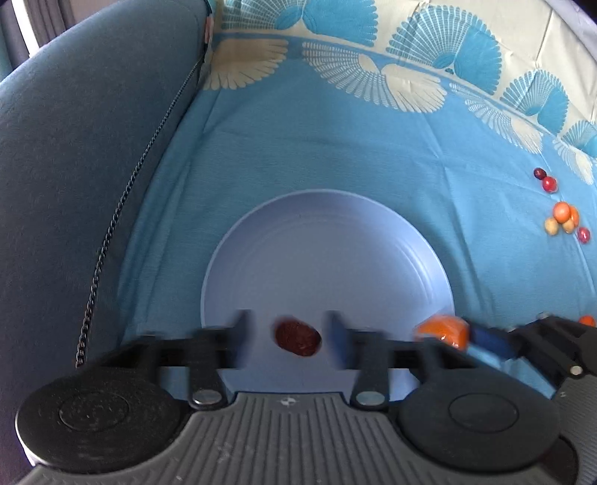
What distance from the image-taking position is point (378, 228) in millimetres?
235

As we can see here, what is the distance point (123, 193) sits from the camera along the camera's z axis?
0.200 m

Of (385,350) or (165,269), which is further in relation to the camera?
(165,269)

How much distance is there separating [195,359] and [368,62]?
511mm

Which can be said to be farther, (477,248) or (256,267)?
(477,248)

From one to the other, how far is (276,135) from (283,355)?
233mm

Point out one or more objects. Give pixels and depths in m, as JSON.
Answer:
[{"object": "plate", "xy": [328, 239], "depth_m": 0.232}]

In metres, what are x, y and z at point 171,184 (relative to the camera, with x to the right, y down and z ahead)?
(-0.118, -0.063, 0.252)

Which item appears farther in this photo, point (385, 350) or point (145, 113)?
point (145, 113)

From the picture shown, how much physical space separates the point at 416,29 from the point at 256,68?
0.298 metres

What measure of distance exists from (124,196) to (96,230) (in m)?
0.047

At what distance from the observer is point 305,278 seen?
21.6cm

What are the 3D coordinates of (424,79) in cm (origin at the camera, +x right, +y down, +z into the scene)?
(24.6, -31.4, 40.0)

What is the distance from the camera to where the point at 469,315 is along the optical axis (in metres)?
0.212

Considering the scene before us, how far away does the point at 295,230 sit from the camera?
230 millimetres

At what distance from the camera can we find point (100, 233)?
171 millimetres

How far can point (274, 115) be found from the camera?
0.315 meters

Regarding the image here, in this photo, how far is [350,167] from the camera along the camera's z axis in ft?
0.945
